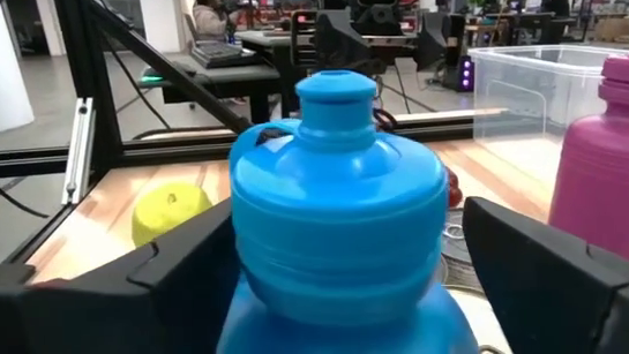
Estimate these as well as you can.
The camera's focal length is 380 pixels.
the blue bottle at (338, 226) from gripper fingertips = 1.8 inches.
